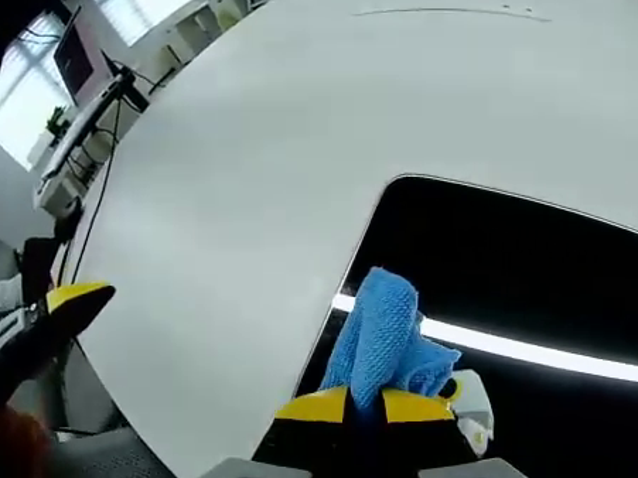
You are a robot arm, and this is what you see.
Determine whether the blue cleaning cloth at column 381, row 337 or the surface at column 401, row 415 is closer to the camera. surface at column 401, row 415
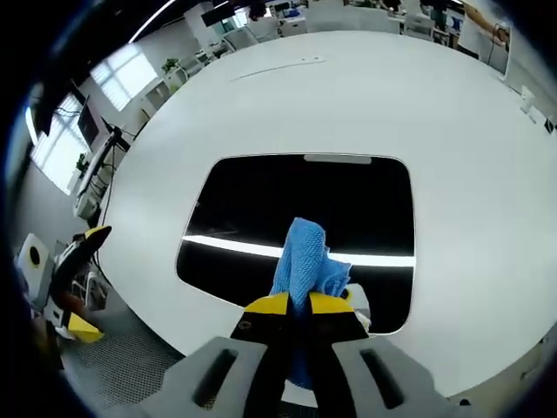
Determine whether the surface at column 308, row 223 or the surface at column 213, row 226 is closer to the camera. surface at column 308, row 223
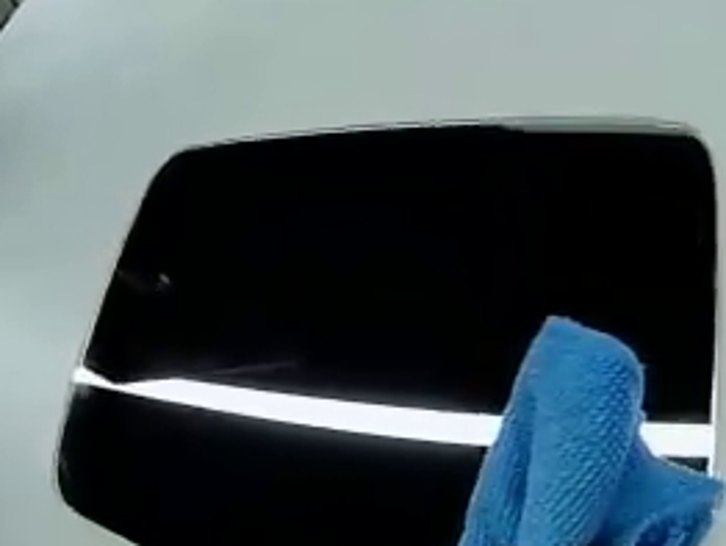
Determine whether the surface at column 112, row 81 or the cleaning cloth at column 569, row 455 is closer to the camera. cleaning cloth at column 569, row 455
